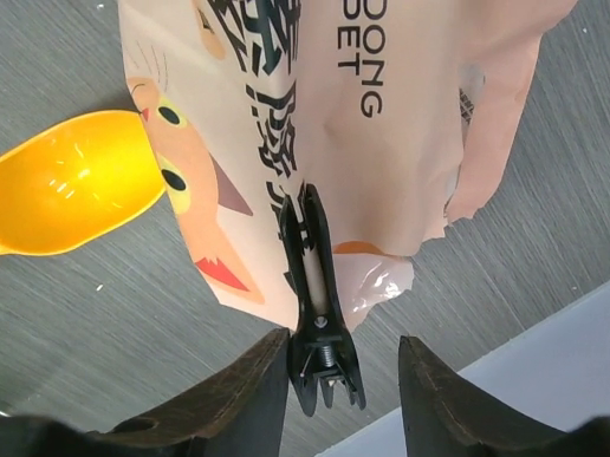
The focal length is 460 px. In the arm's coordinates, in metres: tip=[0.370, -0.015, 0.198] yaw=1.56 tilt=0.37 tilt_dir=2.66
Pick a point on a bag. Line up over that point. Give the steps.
Bag: at (382, 103)
Going straight down, the gripper lands at: (342, 336)
Gap right in the picture ≈ 0.016 m
Gap up in the picture ≈ 0.067 m
Picture right, in the arm's axes = (cos(yaw), sin(yaw)) = (cos(1.56), sin(1.56)) = (0.011, 1.000)
Picture up, in the arm's axes = (-sin(yaw), cos(yaw)) = (-1.000, 0.011)
Move = gap right × picture right + gap up × picture up = 0.016 × (0.011, 1.000) + 0.067 × (-1.000, 0.011) = (-0.067, 0.017) m
New position = tip + move = (0.370, -0.015) + (-0.067, 0.017) = (0.303, 0.002) m
Distance to move = √((-0.067)² + 0.017²) = 0.069 m
Lined up before moving (within 0.02 m)? 0.069 ≥ 0.02, so no
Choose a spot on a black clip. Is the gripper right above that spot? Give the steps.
Black clip: at (322, 357)
Going straight down, the gripper lands at: (342, 336)
Gap right in the picture ≈ -0.007 m
Gap up in the picture ≈ -0.008 m
Picture right, in the arm's axes = (cos(yaw), sin(yaw)) = (cos(1.56), sin(1.56)) = (0.011, 1.000)
Picture up, in the arm's axes = (-sin(yaw), cos(yaw)) = (-1.000, 0.011)
Move = gap right × picture right + gap up × picture up = -0.007 × (0.011, 1.000) + (-0.008) × (-1.000, 0.011) = (0.008, -0.007) m
New position = tip + move = (0.370, -0.015) + (0.008, -0.007) = (0.378, -0.022) m
Distance to move = √(0.008² + (-0.007)²) = 0.011 m
Lined up (within 0.02 m)? 0.011 < 0.02, so yes
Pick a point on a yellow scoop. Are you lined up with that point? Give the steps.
Yellow scoop: at (85, 176)
Going straight down, the gripper lands at: (342, 336)
Gap right in the picture ≈ -0.126 m
Gap up in the picture ≈ 0.006 m
Picture right, in the arm's axes = (cos(yaw), sin(yaw)) = (cos(1.56), sin(1.56)) = (0.011, 1.000)
Picture up, in the arm's axes = (-sin(yaw), cos(yaw)) = (-1.000, 0.011)
Move = gap right × picture right + gap up × picture up = -0.126 × (0.011, 1.000) + 0.006 × (-1.000, 0.011) = (-0.007, -0.126) m
New position = tip + move = (0.370, -0.015) + (-0.007, -0.126) = (0.363, -0.141) m
Distance to move = √((-0.007)² + (-0.126)²) = 0.126 m
Lined up (within 0.02 m)? 0.126 ≥ 0.02, so no
